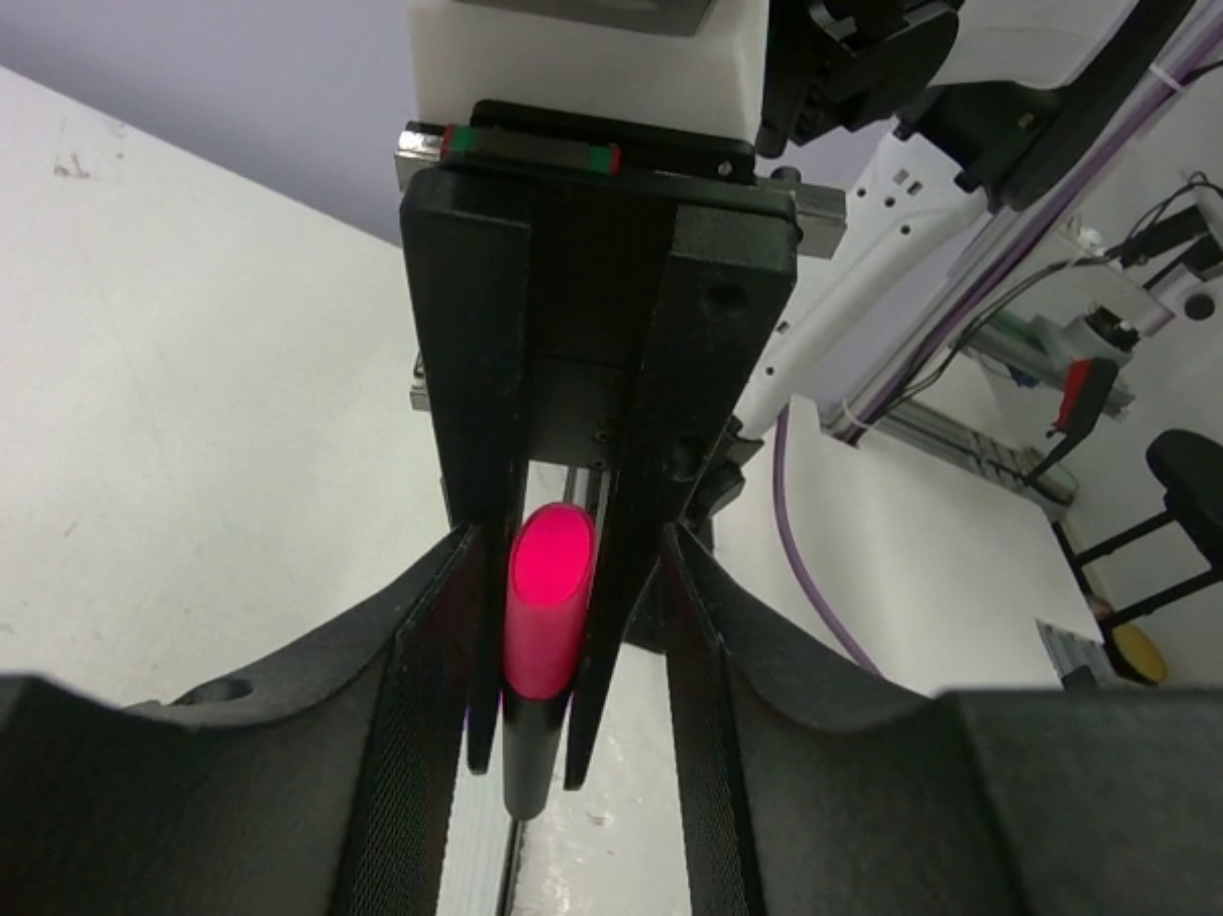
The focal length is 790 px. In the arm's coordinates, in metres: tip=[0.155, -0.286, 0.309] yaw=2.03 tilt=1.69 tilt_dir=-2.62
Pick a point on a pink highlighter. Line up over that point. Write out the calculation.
Pink highlighter: pixel (556, 551)
Going straight down, the gripper lands at: (562, 575)
Offset right in the image ~ -0.003 m
Offset up in the image ~ 0.004 m
Image right, in the arm's axes = (cos(yaw), sin(yaw)) = (cos(2.03), sin(2.03)) = (-0.443, 0.896)
Image up, in the arm's axes = (-sin(yaw), cos(yaw)) = (-0.896, -0.443)
Move = offset right * image right + offset up * image up = -0.003 * (-0.443, 0.896) + 0.004 * (-0.896, -0.443) = (-0.002, -0.004) m
Goal = tip + move = (0.155, -0.286) + (-0.002, -0.004) = (0.153, -0.290) m
Distance to move = sqrt((-0.002)**2 + (-0.004)**2) = 0.004 m
Lined up before the move (within 0.02 m)? 0.004 < 0.02, so yes
